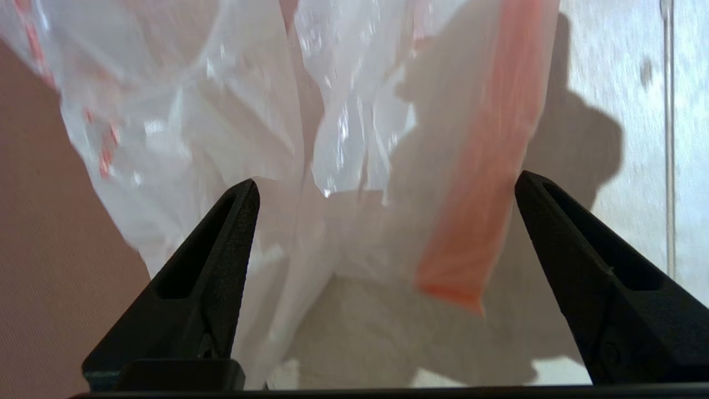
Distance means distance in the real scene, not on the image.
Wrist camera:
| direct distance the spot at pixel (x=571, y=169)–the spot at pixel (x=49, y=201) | 310 millimeters |
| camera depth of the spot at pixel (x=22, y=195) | 219 millimeters |
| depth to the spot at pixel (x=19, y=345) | 211 millimeters |
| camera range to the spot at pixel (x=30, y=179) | 221 millimeters |
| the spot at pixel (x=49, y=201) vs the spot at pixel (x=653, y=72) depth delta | 62 millimeters |
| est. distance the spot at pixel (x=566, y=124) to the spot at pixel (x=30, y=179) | 311 millimeters |
